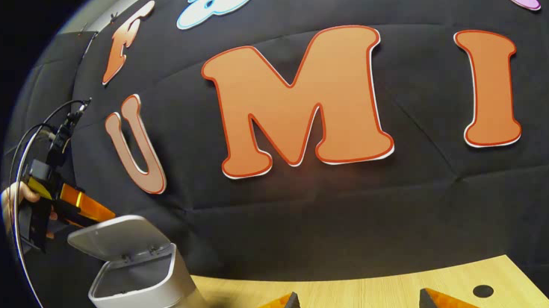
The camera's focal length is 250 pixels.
What's the camera depth reading for the spot at column 164, row 153?
Answer: Around 635 mm
Is it the case that the spot at column 240, row 196 lies farther from the camera than the spot at column 330, row 111?
Answer: Yep
In the actual world, the spot at column 287, row 174 is how far from the spot at column 228, row 123?
Answer: Around 188 mm
What's the 3D distance the spot at column 330, row 111 to the spot at column 522, row 120?
Answer: Around 471 mm
Which one is closer up, the spot at column 287, row 174 or the spot at column 355, row 53?
Answer: The spot at column 355, row 53
what is distance of the spot at column 228, row 123 to the camera
Answer: Around 549 mm
